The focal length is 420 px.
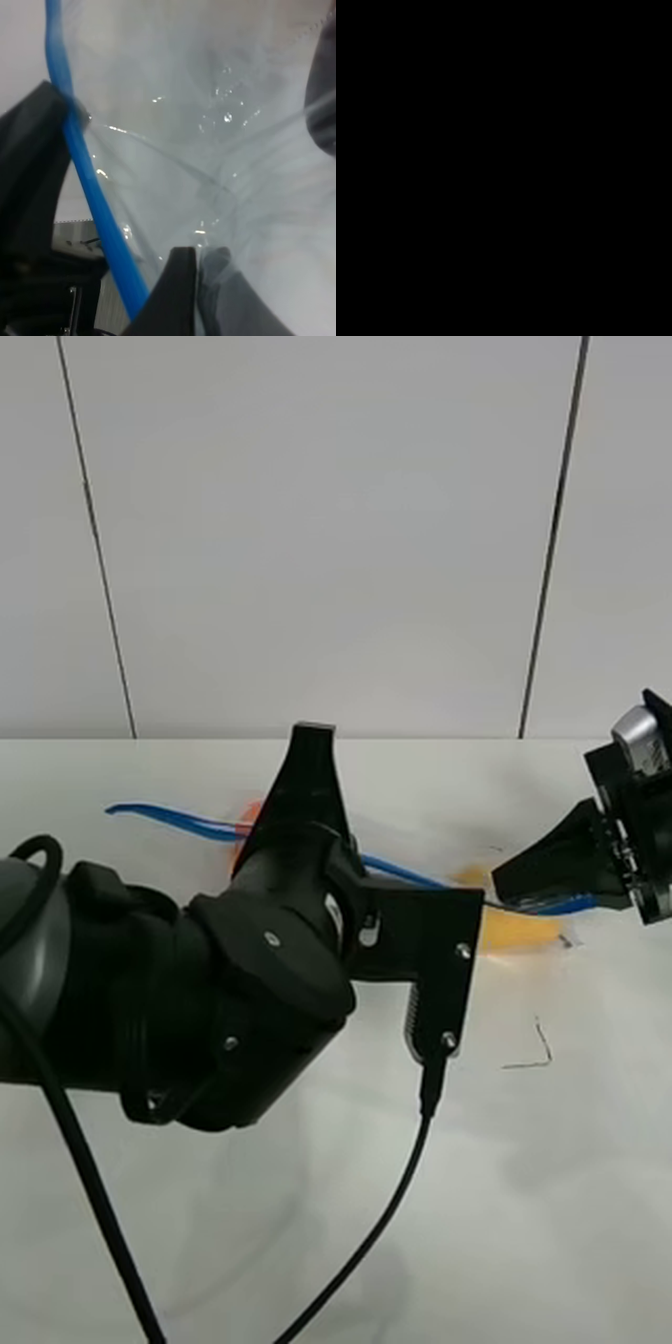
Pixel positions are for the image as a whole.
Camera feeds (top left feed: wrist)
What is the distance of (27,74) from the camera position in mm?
939

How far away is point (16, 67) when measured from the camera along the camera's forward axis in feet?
3.04

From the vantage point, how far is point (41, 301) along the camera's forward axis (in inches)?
23.53

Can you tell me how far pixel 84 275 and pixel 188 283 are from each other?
1.777 feet

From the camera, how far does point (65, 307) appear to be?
24.15 inches

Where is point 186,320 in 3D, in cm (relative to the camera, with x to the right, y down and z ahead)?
(0.4, 3.0, 8.3)

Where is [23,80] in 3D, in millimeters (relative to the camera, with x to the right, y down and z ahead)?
(-319, -194, 954)

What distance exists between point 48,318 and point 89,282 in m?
0.08

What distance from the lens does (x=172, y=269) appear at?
10.2cm

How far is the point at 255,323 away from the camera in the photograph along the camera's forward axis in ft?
0.26

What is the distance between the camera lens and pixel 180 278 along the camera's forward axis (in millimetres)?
96

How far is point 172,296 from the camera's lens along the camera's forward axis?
0.09 meters

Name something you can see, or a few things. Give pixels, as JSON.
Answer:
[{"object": "bag", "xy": [227, 140]}]
